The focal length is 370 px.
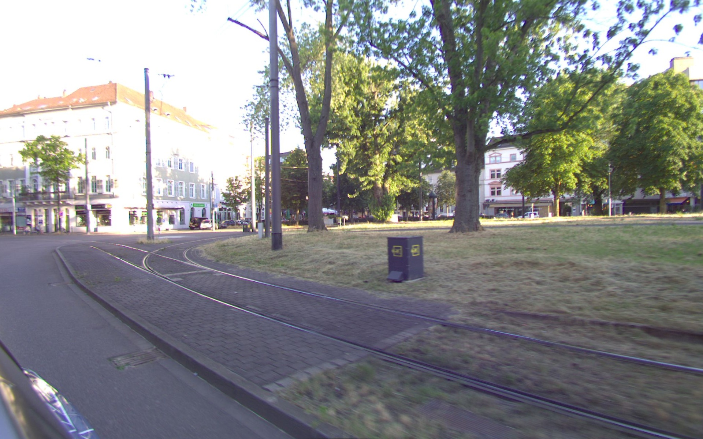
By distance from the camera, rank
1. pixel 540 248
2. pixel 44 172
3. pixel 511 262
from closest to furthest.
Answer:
pixel 511 262 < pixel 540 248 < pixel 44 172

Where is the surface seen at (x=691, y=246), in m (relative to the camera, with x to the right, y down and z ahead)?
(8.56, 0.67, 9.06)

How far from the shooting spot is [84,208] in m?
45.2

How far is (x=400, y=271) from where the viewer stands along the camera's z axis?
24.4 ft

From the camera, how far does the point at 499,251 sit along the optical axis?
9.50m

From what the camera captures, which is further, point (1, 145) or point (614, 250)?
point (1, 145)

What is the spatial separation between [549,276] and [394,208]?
115ft

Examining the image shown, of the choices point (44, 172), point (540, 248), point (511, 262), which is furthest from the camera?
point (44, 172)

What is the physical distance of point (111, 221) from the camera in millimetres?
56855

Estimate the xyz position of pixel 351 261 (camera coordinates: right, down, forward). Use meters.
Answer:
(0.13, 1.10, 9.48)

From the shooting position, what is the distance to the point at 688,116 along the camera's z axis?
36.2 meters

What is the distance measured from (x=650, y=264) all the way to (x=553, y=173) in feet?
110

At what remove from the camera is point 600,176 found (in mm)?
42370

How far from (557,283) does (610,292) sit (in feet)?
2.92

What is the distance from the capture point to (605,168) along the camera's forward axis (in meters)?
37.9

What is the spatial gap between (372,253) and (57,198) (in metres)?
51.7

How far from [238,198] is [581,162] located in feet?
146

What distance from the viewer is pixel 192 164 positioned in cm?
6455

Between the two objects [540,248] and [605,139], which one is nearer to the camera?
[540,248]

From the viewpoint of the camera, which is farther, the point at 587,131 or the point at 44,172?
the point at 44,172

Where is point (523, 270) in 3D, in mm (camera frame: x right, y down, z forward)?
(3529, 1008, 7279)

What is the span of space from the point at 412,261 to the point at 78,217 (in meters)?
58.4

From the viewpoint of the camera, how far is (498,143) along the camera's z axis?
45.4ft
